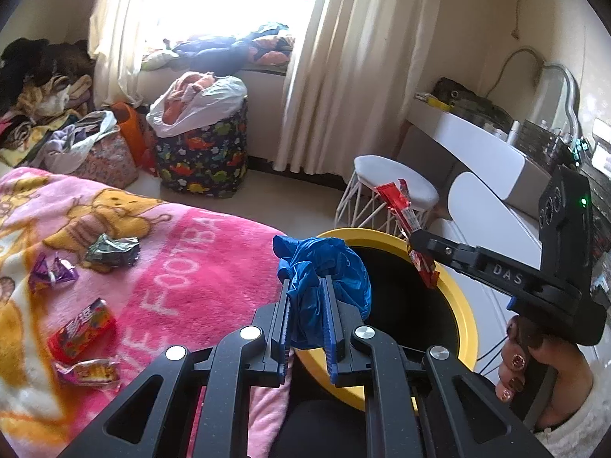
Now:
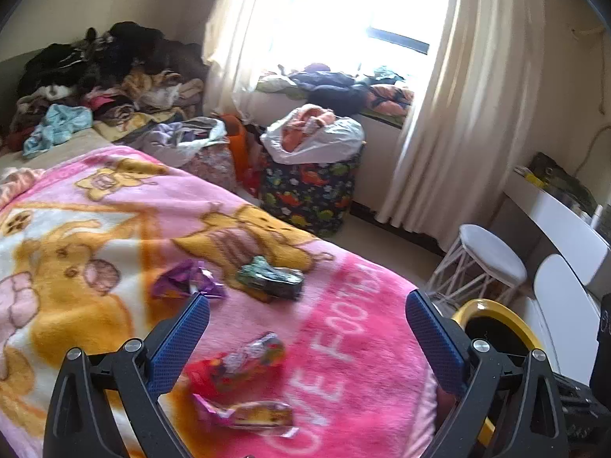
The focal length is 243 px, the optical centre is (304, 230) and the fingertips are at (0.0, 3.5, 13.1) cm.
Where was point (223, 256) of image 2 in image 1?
[76, 242]
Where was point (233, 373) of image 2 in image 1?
[72, 337]
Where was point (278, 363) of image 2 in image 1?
[106, 324]
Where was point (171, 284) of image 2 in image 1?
[38, 277]
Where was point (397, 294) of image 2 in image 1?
[236, 239]
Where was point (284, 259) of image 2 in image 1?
[124, 230]
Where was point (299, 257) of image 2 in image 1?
[138, 224]
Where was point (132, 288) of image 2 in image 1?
[19, 291]
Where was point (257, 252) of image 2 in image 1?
[102, 230]
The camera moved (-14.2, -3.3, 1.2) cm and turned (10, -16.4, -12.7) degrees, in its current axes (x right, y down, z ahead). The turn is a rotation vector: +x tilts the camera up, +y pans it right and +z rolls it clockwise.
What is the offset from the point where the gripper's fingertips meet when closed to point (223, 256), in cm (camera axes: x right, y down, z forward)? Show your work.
Match in image 1: (76, 242)
Lens distortion: too large to triangulate
Depth: about 28.9 cm
Right of the camera: about -10.0 cm
Down from the camera: about 3.3 cm
Offset = (right, down, depth) - fingertips = (-10.0, 3.3, 28.9) - (0.0, 3.5, 13.1) = (-10.0, -0.2, 15.8) cm
Would the fingertips close on that exact spot? no
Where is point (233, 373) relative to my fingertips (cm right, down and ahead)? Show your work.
Match in image 1: (72, 337)
Lens distortion: too large to triangulate
Depth: about 16.5 cm
Right of the camera: about -5.7 cm
Down from the camera: about 11.6 cm
Offset = (right, down, depth) - fingertips = (-5.7, 11.6, 16.5) - (0.0, 3.5, 13.1) = (-5.7, 8.1, 3.4) cm
Would the fingertips close on that exact spot? no
